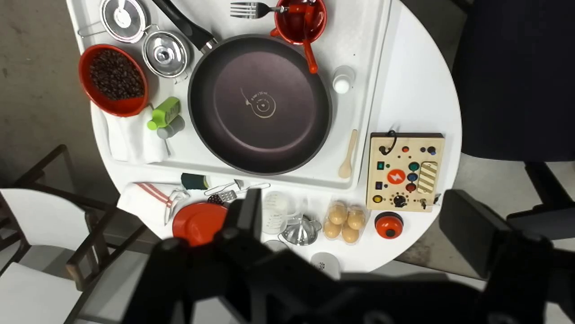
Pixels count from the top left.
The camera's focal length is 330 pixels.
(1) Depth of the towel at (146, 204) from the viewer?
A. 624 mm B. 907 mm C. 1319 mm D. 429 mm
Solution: B. 907 mm
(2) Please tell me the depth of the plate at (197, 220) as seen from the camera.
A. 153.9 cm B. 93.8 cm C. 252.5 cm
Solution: B. 93.8 cm
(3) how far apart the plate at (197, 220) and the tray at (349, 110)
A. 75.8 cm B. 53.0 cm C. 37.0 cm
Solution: B. 53.0 cm
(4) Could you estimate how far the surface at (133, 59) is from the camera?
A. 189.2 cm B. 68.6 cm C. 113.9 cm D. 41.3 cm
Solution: B. 68.6 cm
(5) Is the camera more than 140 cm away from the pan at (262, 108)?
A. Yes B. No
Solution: B. No
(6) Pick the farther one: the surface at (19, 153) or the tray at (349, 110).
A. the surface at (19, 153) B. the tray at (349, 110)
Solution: A. the surface at (19, 153)
